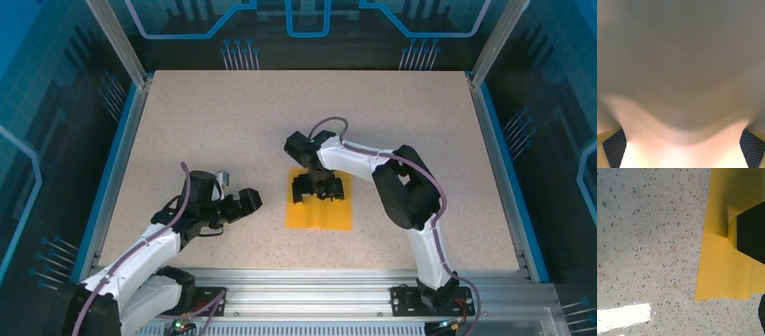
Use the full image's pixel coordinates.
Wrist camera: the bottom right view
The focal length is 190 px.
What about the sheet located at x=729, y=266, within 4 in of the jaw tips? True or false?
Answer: False.
